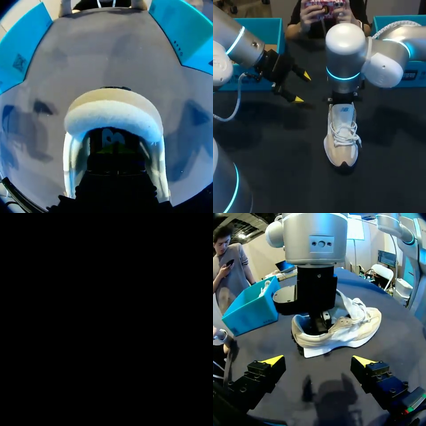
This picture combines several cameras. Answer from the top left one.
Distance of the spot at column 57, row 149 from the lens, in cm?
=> 14.3 cm.
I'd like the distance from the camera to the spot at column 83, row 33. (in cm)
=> 18.6 cm.
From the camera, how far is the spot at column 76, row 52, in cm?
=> 17.4 cm.
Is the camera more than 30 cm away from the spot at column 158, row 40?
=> No.
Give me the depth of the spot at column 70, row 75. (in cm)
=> 16.4 cm.
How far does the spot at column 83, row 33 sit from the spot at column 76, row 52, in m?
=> 0.074 m.
